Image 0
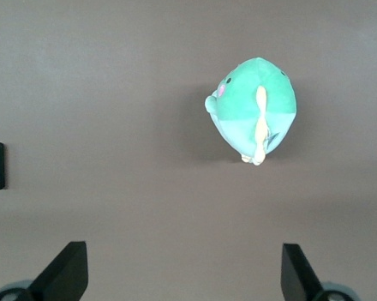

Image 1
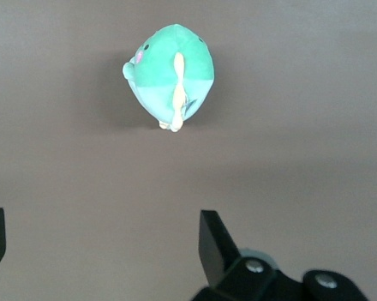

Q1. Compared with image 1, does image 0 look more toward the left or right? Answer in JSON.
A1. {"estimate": "left"}

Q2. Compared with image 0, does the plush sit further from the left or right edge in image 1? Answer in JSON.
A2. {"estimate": "right"}

